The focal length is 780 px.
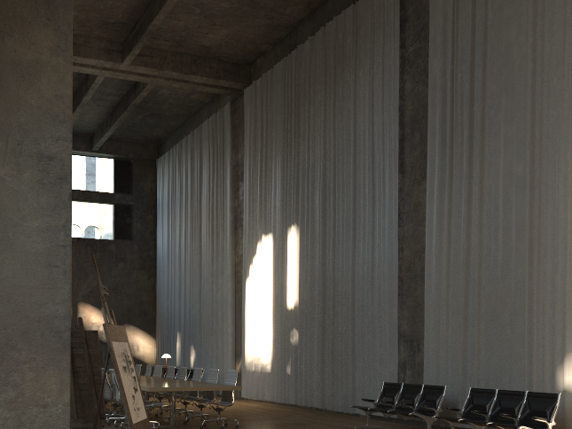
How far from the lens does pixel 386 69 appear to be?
16.0 metres

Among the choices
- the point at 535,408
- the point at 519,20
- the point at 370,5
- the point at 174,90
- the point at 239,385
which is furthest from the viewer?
the point at 174,90

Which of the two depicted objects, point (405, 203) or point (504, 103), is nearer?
point (504, 103)

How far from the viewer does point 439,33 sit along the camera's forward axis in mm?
14464

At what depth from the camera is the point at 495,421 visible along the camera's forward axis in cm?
1063

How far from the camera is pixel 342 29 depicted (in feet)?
58.2

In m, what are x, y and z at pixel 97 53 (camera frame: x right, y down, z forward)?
(-4.85, -4.04, 21.04)

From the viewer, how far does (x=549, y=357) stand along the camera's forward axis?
11.1 m

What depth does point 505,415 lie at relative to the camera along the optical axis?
1015 centimetres

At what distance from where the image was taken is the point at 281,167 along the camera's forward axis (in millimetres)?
19937

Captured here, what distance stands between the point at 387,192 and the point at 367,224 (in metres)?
0.86

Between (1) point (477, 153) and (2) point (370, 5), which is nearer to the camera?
(1) point (477, 153)

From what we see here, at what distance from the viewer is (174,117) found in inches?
1088

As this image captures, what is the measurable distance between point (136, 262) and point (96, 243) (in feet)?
5.48

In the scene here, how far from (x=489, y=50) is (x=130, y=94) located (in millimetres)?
14017

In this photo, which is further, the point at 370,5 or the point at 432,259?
the point at 370,5

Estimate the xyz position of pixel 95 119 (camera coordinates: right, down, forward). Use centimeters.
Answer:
(-658, -321, 2788)

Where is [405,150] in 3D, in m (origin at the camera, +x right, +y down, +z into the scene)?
(2.28, -1.19, 15.36)

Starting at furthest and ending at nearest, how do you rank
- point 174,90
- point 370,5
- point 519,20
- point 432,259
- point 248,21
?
1. point 174,90
2. point 248,21
3. point 370,5
4. point 432,259
5. point 519,20

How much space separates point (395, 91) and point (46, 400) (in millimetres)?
11316

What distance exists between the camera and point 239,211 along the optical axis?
22.9 meters

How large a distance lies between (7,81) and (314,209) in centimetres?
1263

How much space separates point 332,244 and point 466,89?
16.4ft
